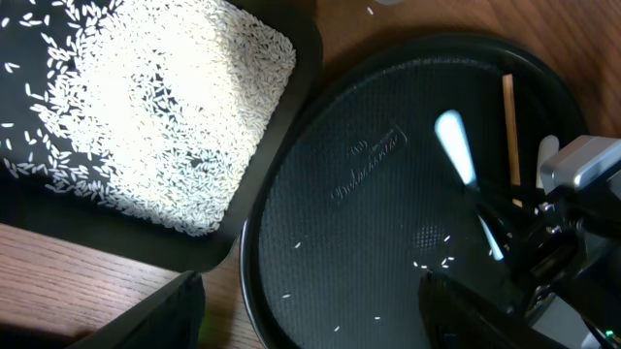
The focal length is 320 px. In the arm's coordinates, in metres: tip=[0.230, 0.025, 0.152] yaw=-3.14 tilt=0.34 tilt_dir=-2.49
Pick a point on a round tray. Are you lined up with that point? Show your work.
Round tray: at (290, 194)
Where the gripper would land: (257, 169)
Error right in the picture ≈ 0.026 m
Error up in the picture ≈ -0.023 m
Picture right, in the arm's axes = (cos(yaw), sin(yaw)) = (cos(-3.14), sin(-3.14)) = (-1.000, -0.002)
Picture up, in the arm's axes = (-sin(yaw), cos(yaw)) = (0.002, -1.000)
Move = error right · picture right + error up · picture up = 0.026 · (-1.000, -0.002) + (-0.023) · (0.002, -1.000) = (-0.026, 0.023) m
Target = tip + move = (0.230, 0.025) + (-0.026, 0.023) = (0.204, 0.048) m
Distance to move = √((-0.026)² + 0.023²) = 0.035 m
Lined up (within 0.02 m)? 0.035 ≥ 0.02, so no
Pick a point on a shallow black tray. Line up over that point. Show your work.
Shallow black tray: at (281, 126)
Where the gripper would land: (257, 169)
Error right in the picture ≈ 0.019 m
Error up in the picture ≈ 0.032 m
Picture right, in the arm's axes = (cos(yaw), sin(yaw)) = (cos(-3.14), sin(-3.14)) = (-1.000, -0.002)
Picture up, in the arm's axes = (-sin(yaw), cos(yaw)) = (0.002, -1.000)
Move = error right · picture right + error up · picture up = 0.019 · (-1.000, -0.002) + 0.032 · (0.002, -1.000) = (-0.019, -0.032) m
Target = tip + move = (0.230, 0.025) + (-0.019, -0.032) = (0.211, -0.007) m
Distance to move = √((-0.019)² + (-0.032)²) = 0.037 m
Lined up before moving (within 0.02 m)? 0.037 ≥ 0.02, so no
